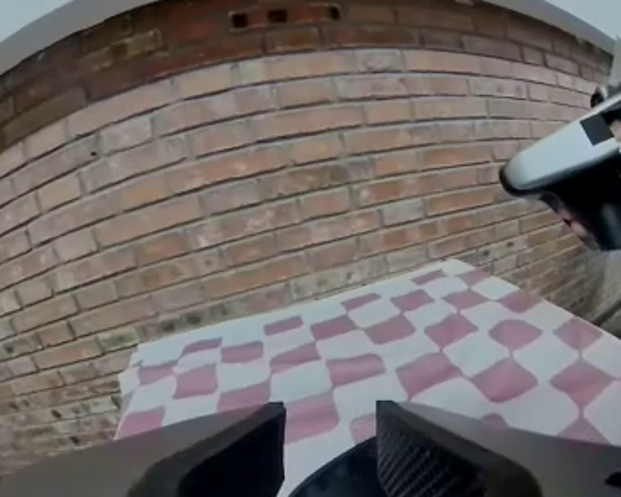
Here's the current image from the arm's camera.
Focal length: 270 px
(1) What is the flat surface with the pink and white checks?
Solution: A checkered tablecloth
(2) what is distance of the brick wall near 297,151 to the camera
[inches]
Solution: Close to 21.5 in.
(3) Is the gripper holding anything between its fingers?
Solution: Nothing clearly visible
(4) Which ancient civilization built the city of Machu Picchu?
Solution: The Inca built Machu Picchu in the 15th century.
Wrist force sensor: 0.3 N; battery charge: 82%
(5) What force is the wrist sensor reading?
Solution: 0.3 N
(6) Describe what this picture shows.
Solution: A gripper's dark fingers point toward a pink and white checkered cloth in front of a brick wall, with a white and black device at the right edge.
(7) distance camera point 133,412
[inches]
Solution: That's 14.8 in.
